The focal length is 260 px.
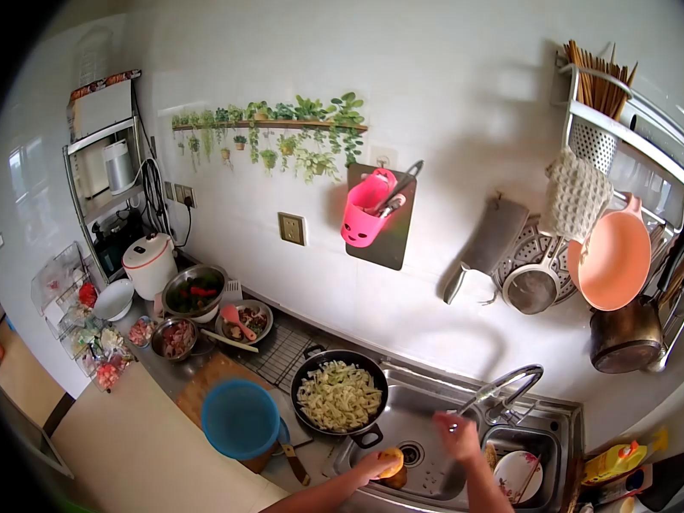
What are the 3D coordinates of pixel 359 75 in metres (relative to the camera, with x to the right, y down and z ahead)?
(0.024, -0.361, 0.434)

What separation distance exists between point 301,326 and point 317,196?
0.491 metres

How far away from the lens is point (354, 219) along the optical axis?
511 mm

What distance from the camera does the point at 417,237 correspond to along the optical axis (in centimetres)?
55.5

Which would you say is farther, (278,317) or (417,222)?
(278,317)

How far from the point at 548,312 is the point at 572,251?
0.277m

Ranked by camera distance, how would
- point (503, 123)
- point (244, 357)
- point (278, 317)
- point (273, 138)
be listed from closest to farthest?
1. point (503, 123)
2. point (273, 138)
3. point (244, 357)
4. point (278, 317)

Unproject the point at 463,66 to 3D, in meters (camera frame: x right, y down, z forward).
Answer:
(0.197, -0.333, 0.333)

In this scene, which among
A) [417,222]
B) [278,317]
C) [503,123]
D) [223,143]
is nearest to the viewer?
[503,123]

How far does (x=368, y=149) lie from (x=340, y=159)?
0.229ft

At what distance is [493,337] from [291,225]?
617mm

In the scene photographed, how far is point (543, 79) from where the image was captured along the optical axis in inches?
10.50

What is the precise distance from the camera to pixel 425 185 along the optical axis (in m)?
0.490

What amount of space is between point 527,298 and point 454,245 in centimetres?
20.0

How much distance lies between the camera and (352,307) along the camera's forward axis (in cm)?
76.5

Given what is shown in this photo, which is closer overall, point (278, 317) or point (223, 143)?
point (223, 143)

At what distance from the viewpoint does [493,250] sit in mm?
469

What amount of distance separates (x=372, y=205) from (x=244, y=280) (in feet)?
2.199

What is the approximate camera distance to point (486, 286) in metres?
0.527

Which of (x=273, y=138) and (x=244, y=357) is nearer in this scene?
(x=273, y=138)

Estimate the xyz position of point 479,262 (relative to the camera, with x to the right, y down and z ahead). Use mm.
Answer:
(283, 12, 494)

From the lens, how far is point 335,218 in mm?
631

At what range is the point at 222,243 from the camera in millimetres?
920
